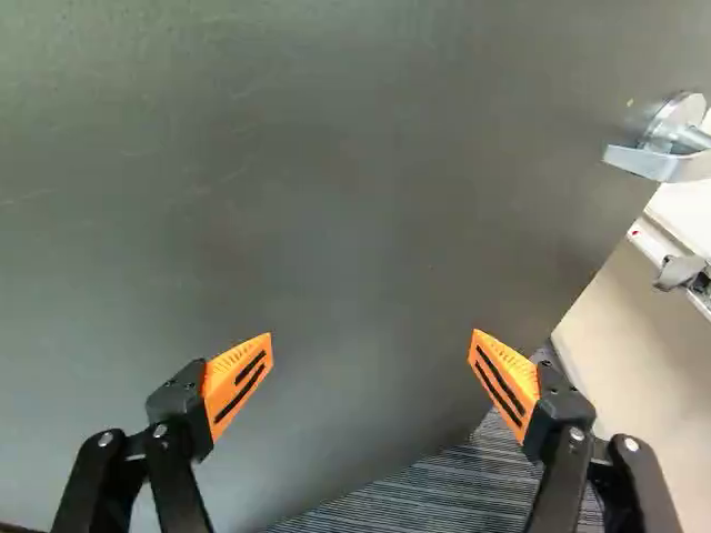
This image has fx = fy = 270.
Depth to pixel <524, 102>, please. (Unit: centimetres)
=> The camera is 19.8cm from pixel <524, 102>.
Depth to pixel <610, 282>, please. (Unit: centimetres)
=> The camera is 101.7cm from pixel <610, 282>.
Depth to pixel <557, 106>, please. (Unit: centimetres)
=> The camera is 20.9cm from pixel <557, 106>.
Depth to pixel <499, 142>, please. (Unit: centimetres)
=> The camera is 21.3cm from pixel <499, 142>.
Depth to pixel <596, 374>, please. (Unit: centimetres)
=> The camera is 99.8cm from pixel <596, 374>.
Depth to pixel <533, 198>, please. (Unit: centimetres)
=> The camera is 26.8cm from pixel <533, 198>.
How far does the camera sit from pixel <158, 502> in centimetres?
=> Roughly 8.0cm from the viewpoint.
